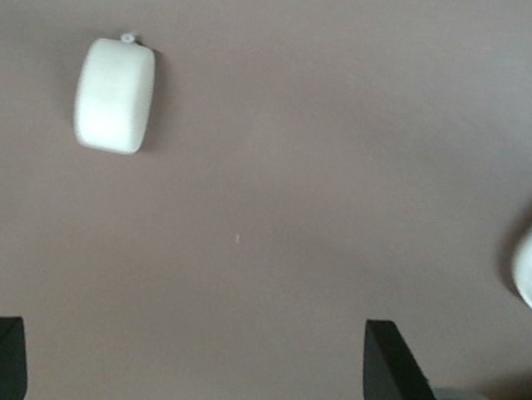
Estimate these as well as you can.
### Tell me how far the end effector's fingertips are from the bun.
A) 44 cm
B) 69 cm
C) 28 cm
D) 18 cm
D

